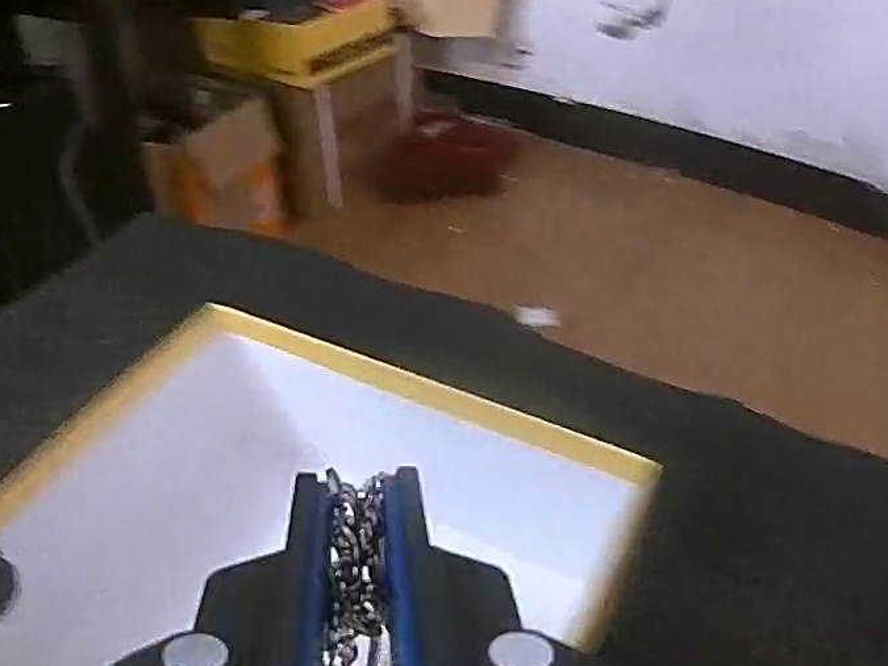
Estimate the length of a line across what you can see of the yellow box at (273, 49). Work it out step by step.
Real span: about 35.5 cm
Opposite edges: (206, 60), (394, 30)
Apparent span = sqrt((394 - 206)^2 + (60 - 30)^2) = 190 px
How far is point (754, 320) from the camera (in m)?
1.209
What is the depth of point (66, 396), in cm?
53.5
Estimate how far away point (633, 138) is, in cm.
159.7
